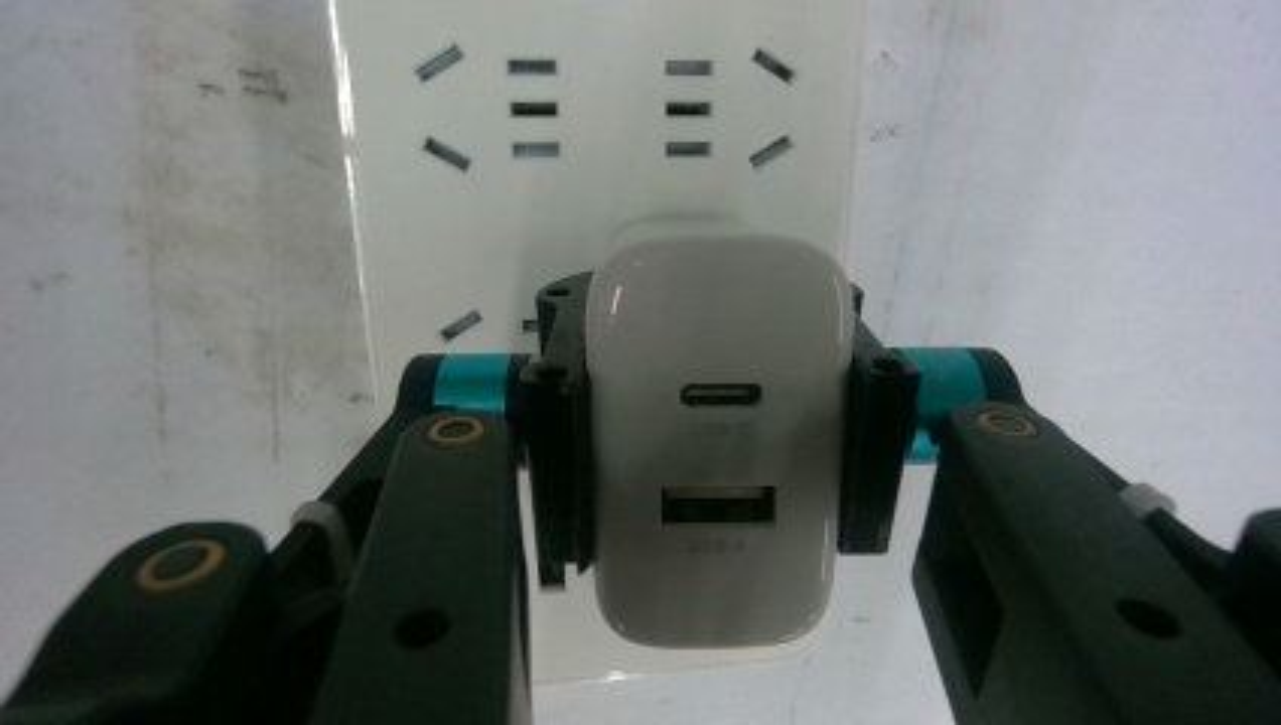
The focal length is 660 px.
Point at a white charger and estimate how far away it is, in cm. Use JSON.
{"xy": [717, 297], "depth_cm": 8.5}
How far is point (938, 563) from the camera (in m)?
0.08
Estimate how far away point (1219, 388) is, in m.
0.17
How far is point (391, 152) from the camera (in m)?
0.10
